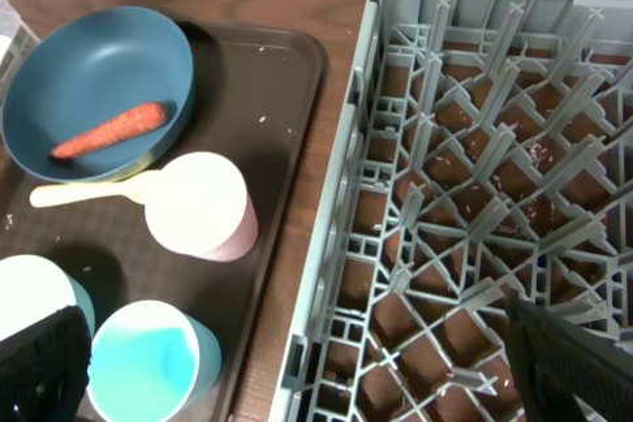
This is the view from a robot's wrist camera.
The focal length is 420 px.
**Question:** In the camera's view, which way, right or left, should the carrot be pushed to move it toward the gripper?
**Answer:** right

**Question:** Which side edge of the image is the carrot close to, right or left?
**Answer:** left

